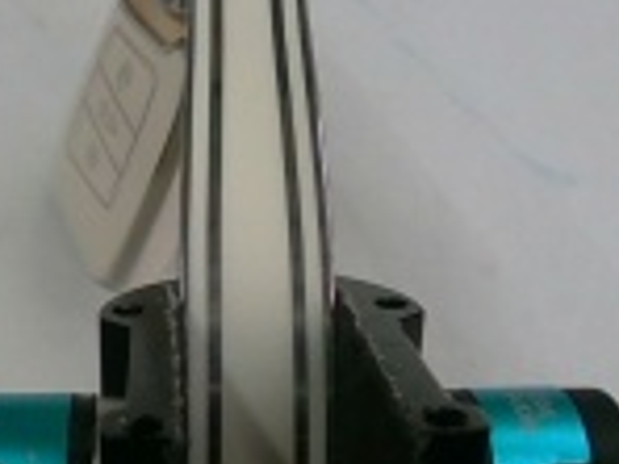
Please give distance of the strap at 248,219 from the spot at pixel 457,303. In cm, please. 11.6
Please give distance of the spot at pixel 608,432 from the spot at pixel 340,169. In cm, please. 14.0
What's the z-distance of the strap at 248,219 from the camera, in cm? 9.3
